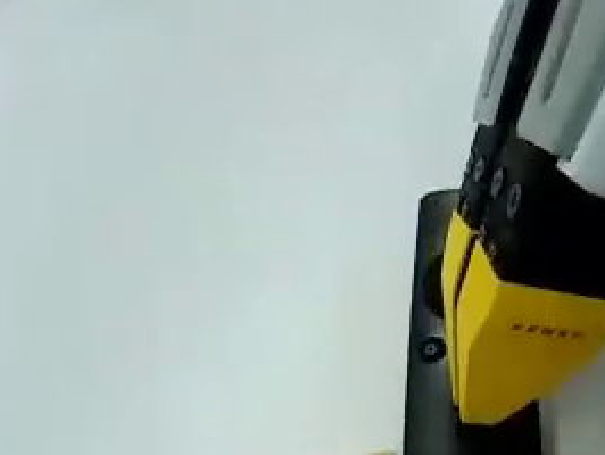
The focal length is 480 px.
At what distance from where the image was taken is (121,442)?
0.15 metres

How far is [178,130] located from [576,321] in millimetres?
231

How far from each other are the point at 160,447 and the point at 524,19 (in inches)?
6.40

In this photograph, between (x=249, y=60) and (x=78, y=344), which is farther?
(x=249, y=60)

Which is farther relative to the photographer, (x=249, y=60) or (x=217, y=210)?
(x=249, y=60)

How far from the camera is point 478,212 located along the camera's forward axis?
0.10m

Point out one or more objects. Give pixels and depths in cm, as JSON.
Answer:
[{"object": "white table", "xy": [89, 319], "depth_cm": 18.5}]

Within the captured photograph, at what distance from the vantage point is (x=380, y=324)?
158mm

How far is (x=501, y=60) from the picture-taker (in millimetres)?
104

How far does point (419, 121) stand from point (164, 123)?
14.5 centimetres

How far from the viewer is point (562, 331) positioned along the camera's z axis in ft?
0.25

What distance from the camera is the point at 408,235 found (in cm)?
18.1

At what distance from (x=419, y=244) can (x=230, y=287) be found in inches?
2.90

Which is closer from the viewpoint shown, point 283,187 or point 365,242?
point 365,242

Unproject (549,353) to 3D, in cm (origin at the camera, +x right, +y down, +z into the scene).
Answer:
(4.7, 2.5, 8.2)

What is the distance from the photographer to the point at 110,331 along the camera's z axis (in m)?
0.18

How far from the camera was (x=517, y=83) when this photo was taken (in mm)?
97

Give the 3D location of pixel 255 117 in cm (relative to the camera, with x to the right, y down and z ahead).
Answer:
(-2.7, -5.8, 25.4)
